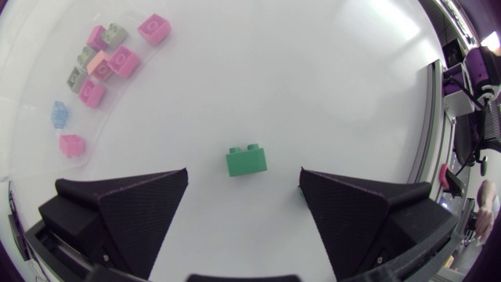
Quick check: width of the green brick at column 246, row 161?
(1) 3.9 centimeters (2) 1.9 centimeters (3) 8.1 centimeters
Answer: (2)
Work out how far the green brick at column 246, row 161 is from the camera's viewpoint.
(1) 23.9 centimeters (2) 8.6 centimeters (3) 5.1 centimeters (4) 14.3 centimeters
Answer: (4)
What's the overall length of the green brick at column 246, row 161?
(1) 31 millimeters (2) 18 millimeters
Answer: (1)
